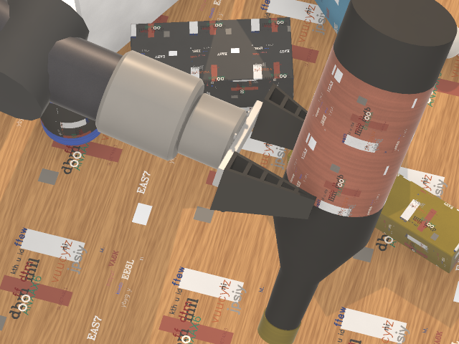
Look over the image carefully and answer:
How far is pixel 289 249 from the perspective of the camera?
136.9 cm

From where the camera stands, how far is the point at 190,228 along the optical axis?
1738mm

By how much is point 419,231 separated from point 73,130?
1.101ft

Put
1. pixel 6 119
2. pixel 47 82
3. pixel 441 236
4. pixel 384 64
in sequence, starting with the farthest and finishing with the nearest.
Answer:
pixel 6 119, pixel 441 236, pixel 47 82, pixel 384 64

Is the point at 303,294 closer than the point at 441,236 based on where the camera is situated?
Yes

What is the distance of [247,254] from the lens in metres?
1.724

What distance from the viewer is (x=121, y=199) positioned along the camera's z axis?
5.751ft

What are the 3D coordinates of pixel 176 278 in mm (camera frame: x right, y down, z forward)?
(-49, 97, 1715)

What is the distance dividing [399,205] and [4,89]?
0.473m

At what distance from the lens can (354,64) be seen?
1.270 metres

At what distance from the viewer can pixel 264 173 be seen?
1.323 metres

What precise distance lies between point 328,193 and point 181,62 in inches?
17.35

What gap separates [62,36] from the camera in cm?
136.5

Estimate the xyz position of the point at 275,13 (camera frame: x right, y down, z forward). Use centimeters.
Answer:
(4.5, -15.5, 184.0)

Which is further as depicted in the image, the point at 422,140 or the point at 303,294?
the point at 422,140

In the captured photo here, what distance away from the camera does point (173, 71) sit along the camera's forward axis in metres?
1.361

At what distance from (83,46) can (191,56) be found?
1.241 feet

